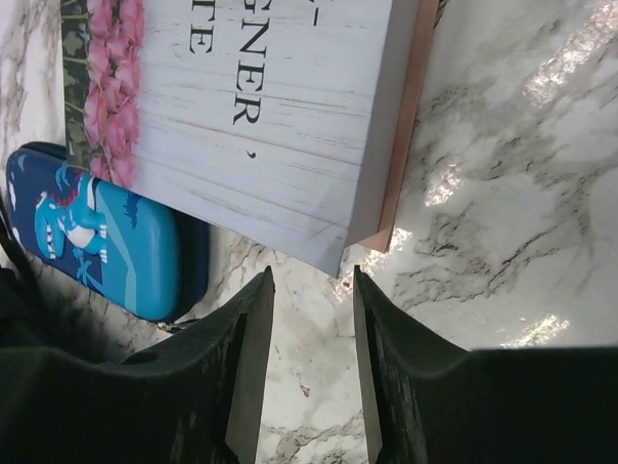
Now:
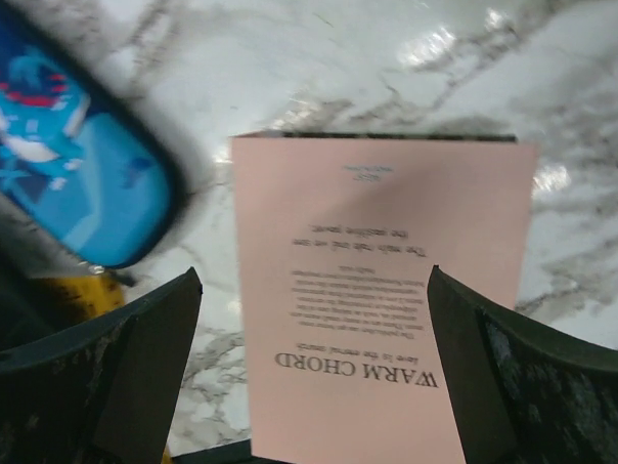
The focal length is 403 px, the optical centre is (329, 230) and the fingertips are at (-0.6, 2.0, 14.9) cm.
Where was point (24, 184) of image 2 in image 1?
[91, 271]
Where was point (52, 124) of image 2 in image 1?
[81, 206]
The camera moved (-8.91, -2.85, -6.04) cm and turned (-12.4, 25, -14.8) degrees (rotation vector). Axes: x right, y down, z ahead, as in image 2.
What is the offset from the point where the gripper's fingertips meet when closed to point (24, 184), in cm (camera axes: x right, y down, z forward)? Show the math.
In image 1: (91, 271)
Lens distortion: small
Corrected for the turn = (91, 271) rotated by (12.4, -25, 14.8) degrees = (-260, 52)
Disparity in x = -260 - 24 = -284 px
Pixels from centre = -260 - 329 = -589 px
Depth = (focal length * move right - pixels from centre * move ahead) / disparity = (403 * (-8.91) - (-589) * (-6.04)) / (-284) = (-3590.73 - 3557.56) / (-284) = -7148.29 / (-284) = 25.2 cm
Right of the camera: about -19.4 cm
Down from the camera: about -2.9 cm
From the fingertips = (right, down, depth) - fingertips = (-19.4, -2.9, 25.2) - (-0.6, 2.0, 14.9) = (-18.8, -4.9, 10.3) cm
Between the fingers? no
